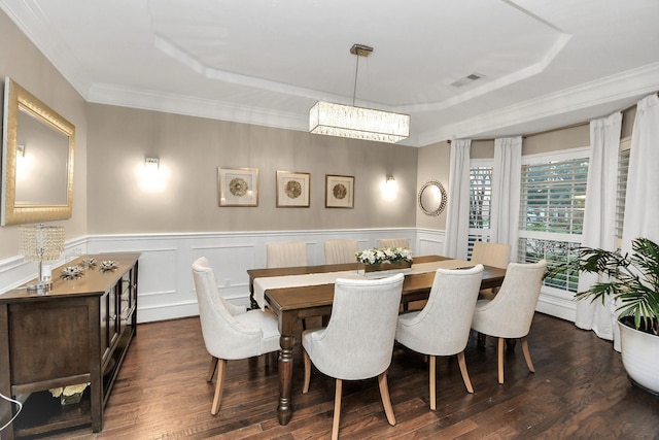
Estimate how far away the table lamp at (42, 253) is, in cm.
180.3
